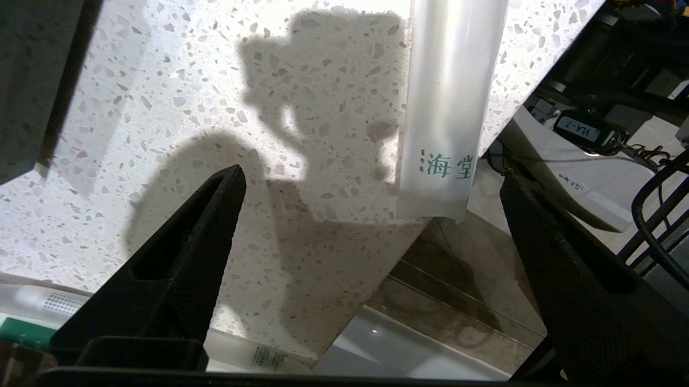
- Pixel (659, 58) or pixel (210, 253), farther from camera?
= pixel (659, 58)
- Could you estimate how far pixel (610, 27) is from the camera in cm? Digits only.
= 67.4
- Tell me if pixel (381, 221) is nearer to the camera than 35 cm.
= yes
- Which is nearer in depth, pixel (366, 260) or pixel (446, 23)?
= pixel (446, 23)
